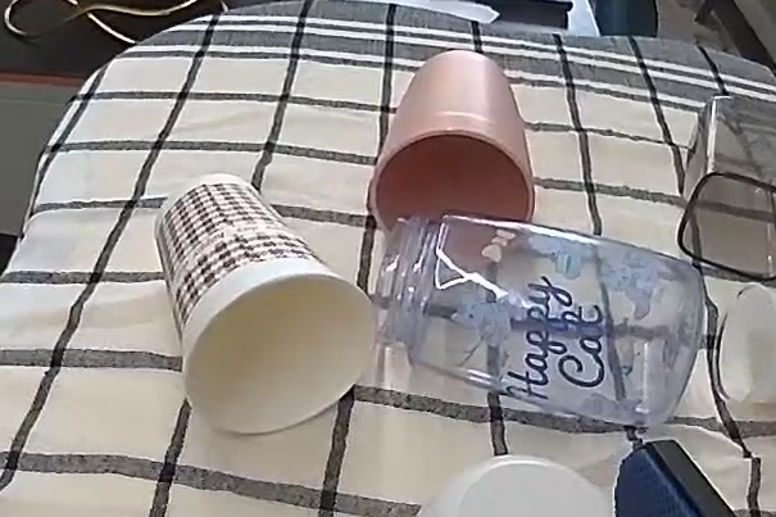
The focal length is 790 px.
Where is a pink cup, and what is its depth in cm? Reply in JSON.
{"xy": [453, 152], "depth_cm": 33.8}
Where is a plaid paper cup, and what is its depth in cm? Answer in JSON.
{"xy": [276, 338], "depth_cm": 27.9}
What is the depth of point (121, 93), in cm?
47.8
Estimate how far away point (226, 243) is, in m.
0.285
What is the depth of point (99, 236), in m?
0.377
